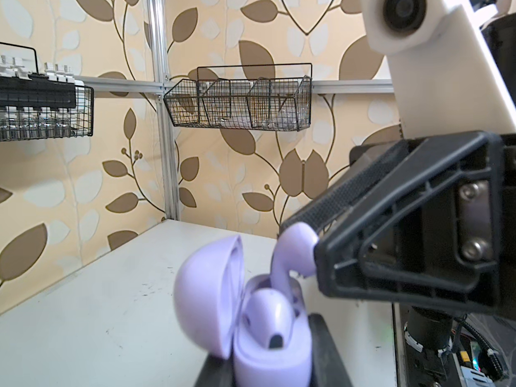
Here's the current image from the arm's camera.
Q1. Is the 30mm opening of the gripper too small for the lid? Write 1 for yes and 0 for no.
A1. 0

Q2. Which way does the lavender charging case at (270, 376) have to go in the picture to reach the lid? Up or down?
A2. up

